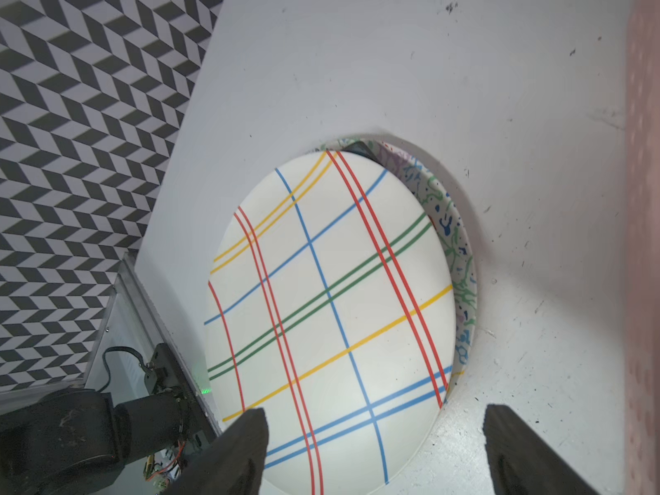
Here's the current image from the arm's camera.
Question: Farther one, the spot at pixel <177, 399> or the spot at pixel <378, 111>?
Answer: Probably the spot at pixel <177, 399>.

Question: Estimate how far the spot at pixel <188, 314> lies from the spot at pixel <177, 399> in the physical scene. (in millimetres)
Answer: About 96mm, straight-line.

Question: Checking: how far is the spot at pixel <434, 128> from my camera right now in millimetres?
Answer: About 207mm.

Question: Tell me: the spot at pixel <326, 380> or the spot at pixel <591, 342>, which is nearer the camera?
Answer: The spot at pixel <591, 342> is the nearer one.

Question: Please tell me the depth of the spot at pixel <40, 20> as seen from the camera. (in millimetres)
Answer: 349mm, roughly.

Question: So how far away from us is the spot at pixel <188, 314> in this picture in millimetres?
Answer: 384mm, roughly.

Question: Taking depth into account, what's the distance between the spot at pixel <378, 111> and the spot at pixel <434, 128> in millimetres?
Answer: roughly 55mm

